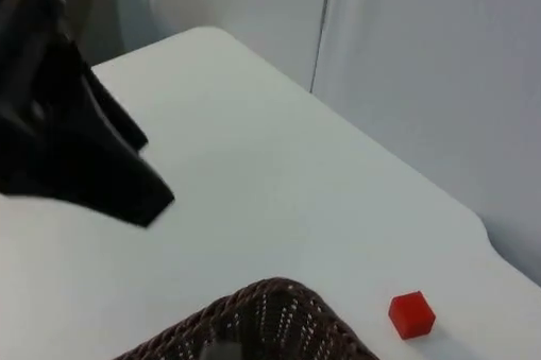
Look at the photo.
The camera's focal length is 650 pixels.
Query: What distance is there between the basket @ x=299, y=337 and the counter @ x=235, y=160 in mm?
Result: 260
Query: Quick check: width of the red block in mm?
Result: 39
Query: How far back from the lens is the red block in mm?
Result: 576
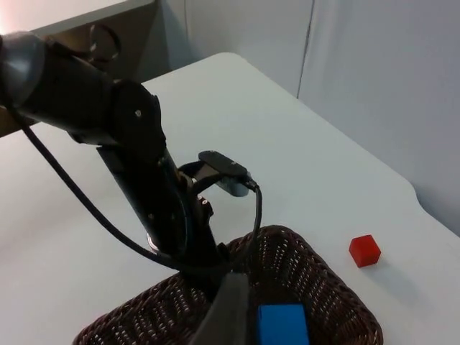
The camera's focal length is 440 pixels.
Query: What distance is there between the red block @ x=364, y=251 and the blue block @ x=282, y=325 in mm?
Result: 175
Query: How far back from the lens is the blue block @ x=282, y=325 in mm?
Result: 465
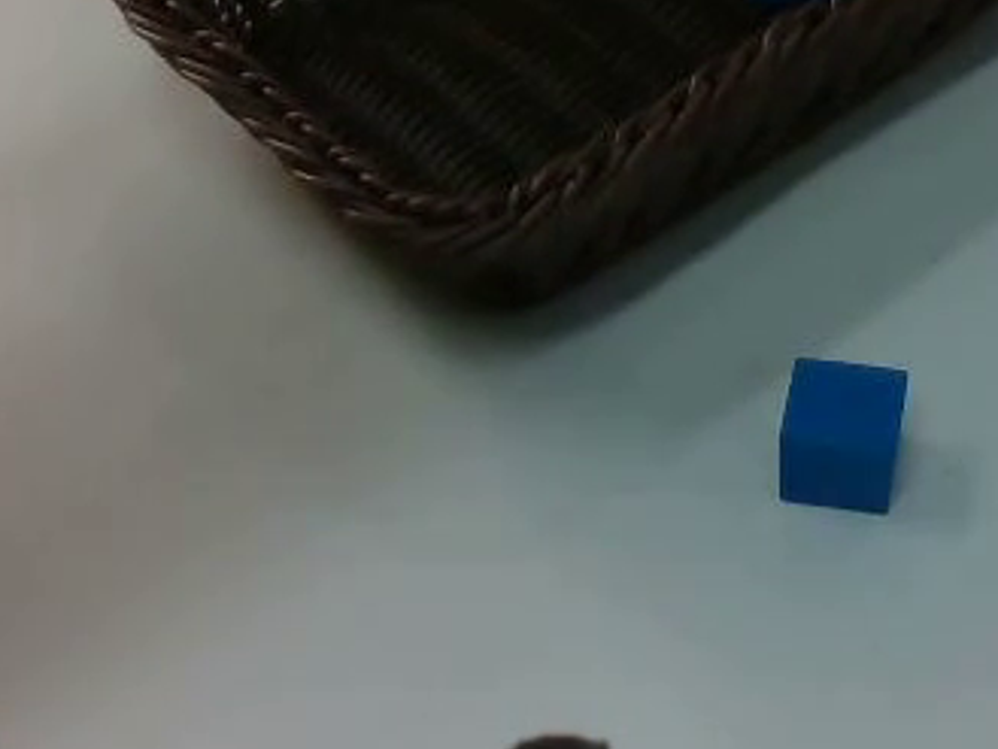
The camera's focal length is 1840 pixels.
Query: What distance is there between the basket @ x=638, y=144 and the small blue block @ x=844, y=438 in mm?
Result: 94
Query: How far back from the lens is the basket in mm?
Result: 480
